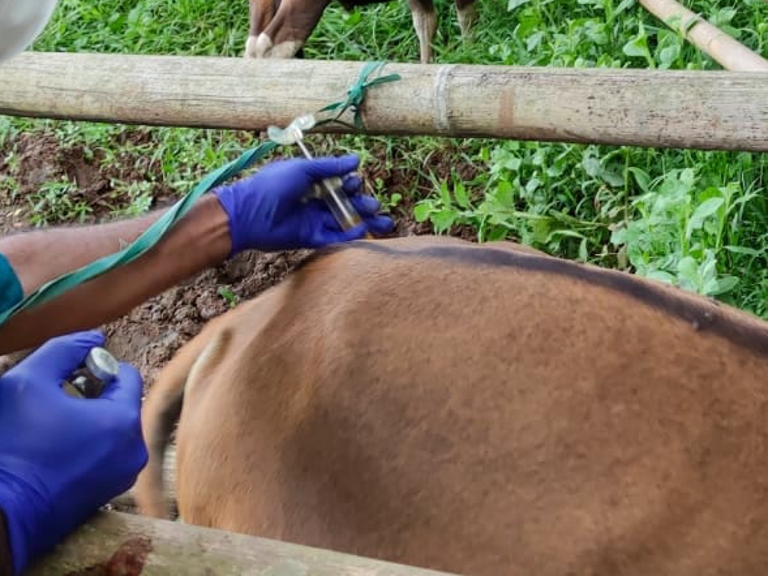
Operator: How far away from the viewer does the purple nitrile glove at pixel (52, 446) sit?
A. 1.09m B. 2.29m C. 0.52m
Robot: A
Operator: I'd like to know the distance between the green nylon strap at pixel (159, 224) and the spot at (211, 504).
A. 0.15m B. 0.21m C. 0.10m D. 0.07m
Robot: B
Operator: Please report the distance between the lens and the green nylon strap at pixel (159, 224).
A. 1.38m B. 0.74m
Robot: A
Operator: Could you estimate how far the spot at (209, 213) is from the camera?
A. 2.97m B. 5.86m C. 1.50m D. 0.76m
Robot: C
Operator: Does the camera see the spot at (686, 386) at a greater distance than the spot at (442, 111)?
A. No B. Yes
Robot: A
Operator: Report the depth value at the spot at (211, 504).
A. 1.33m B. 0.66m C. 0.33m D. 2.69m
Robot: A
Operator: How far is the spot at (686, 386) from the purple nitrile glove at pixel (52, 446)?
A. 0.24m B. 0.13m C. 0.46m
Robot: C
